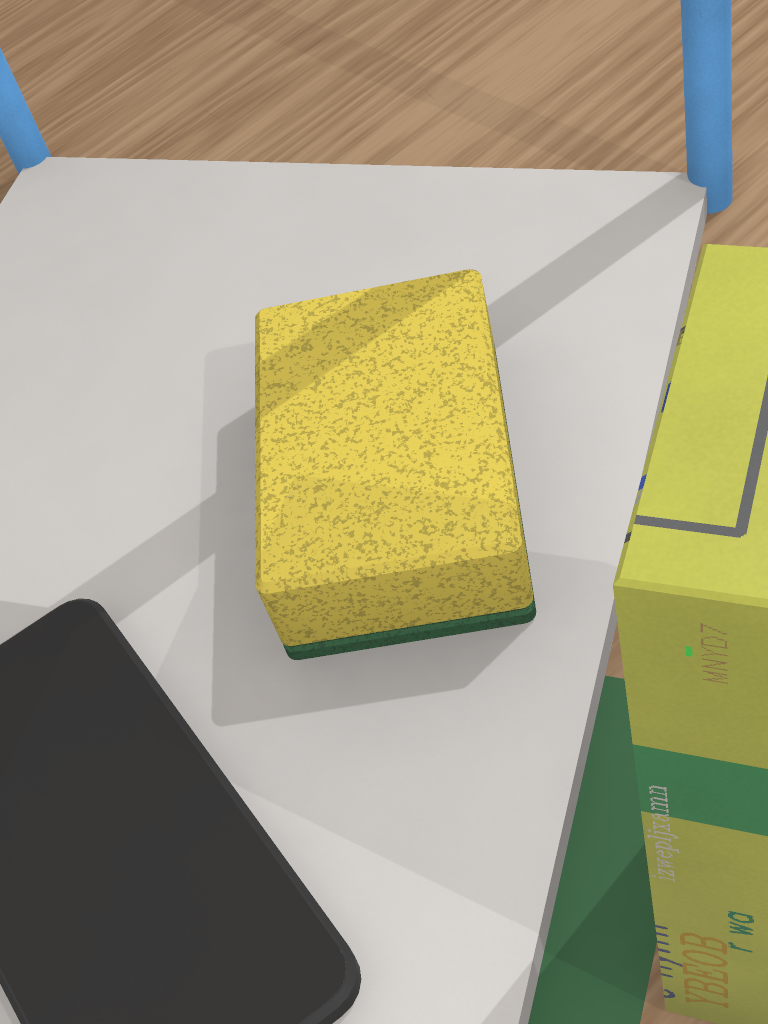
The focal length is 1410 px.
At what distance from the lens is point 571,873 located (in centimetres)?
33.2

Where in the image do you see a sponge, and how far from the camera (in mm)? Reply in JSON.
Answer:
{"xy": [385, 470], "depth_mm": 361}

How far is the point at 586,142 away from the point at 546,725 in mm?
240

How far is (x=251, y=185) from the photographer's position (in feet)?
1.648

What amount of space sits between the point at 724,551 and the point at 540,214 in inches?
11.78

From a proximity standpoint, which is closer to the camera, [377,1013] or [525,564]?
[377,1013]

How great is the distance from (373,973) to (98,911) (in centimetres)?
6.7

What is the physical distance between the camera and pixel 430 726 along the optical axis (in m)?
0.352

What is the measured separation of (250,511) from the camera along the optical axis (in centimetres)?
40.7

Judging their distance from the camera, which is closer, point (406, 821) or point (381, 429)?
point (406, 821)

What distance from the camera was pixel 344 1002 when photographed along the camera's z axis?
0.307 meters

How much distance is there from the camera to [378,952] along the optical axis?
31.9 centimetres

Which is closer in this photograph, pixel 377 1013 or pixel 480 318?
pixel 377 1013

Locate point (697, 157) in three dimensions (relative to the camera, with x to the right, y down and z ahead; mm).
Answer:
(100, -113, 446)

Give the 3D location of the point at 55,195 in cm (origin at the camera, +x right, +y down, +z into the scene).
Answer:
(-12.2, -11.8, 52.2)

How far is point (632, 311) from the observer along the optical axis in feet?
1.399

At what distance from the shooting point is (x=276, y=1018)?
0.305 metres

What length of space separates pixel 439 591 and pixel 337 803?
58mm
